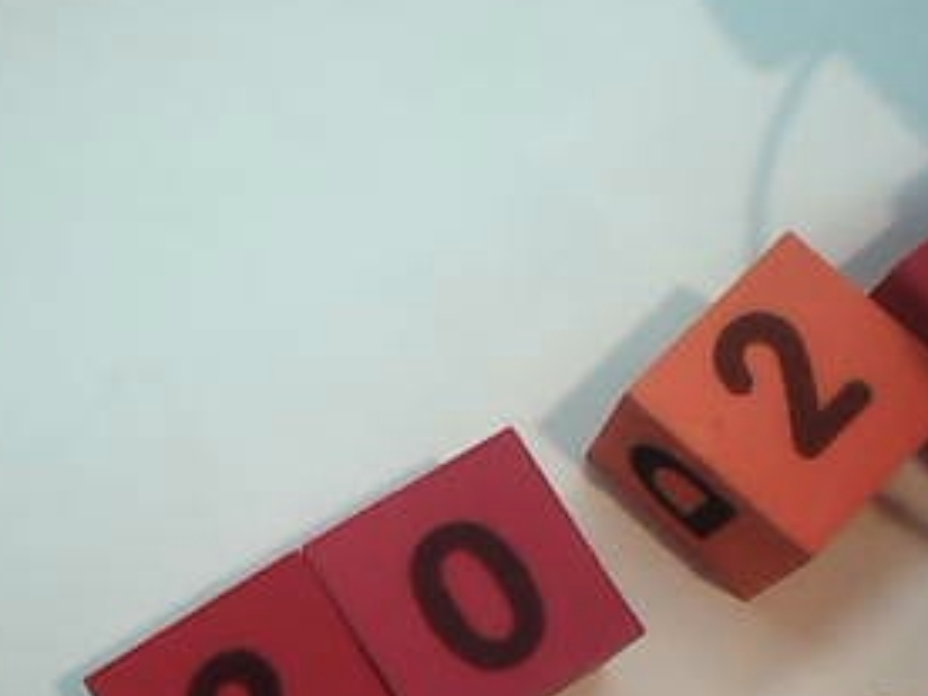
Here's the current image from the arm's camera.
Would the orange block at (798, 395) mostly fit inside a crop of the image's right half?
yes
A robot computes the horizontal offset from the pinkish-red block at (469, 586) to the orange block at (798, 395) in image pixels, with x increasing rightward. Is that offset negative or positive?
positive
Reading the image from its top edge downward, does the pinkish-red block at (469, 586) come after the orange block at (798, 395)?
yes
